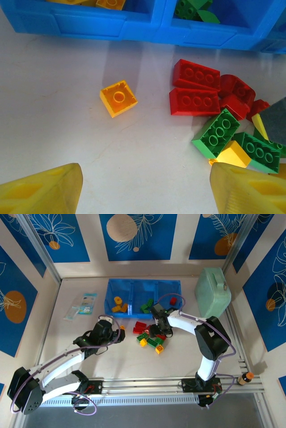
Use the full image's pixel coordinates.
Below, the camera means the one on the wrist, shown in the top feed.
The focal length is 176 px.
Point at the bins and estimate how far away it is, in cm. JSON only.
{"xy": [89, 24], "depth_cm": 18.4}
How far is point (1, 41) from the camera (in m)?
0.20
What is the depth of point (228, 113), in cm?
23.1
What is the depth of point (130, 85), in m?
0.23
